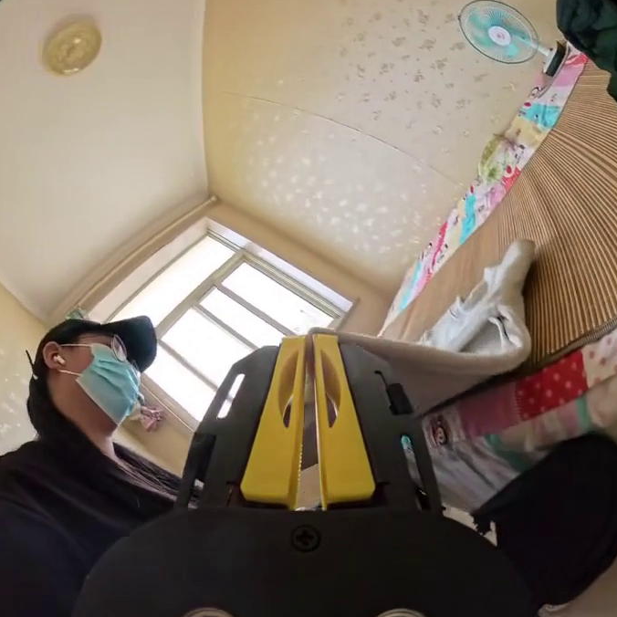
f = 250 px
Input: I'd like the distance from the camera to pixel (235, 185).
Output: 274.3 cm.
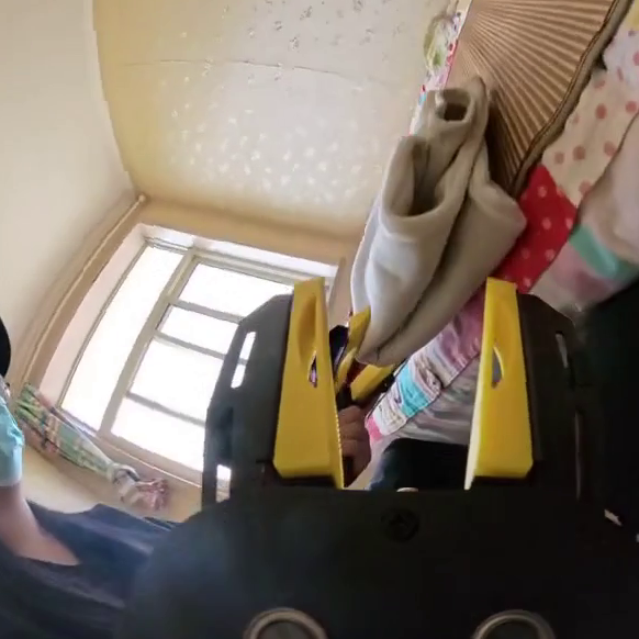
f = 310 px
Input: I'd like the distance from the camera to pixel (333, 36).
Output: 129.4 cm.
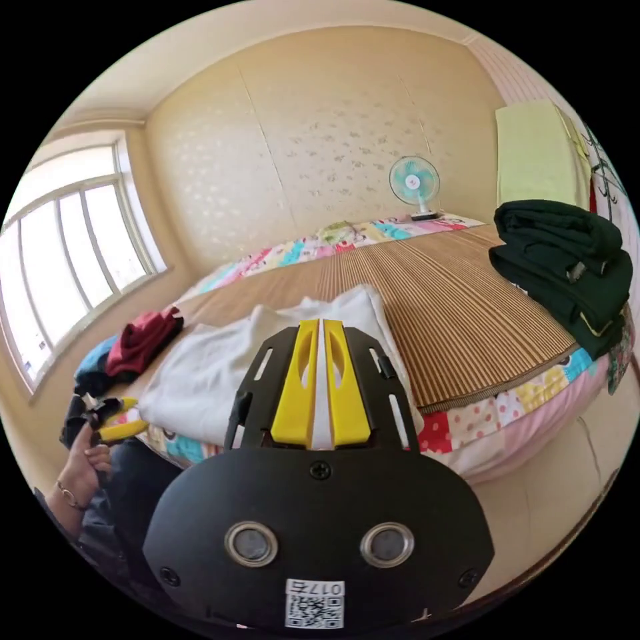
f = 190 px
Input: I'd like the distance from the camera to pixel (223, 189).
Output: 144.0 cm.
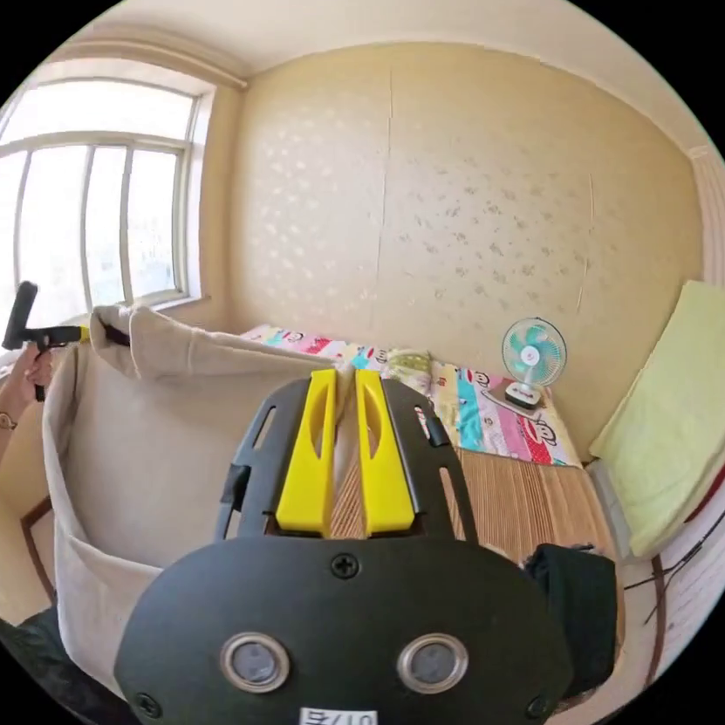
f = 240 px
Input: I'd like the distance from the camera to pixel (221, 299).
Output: 199.5 cm.
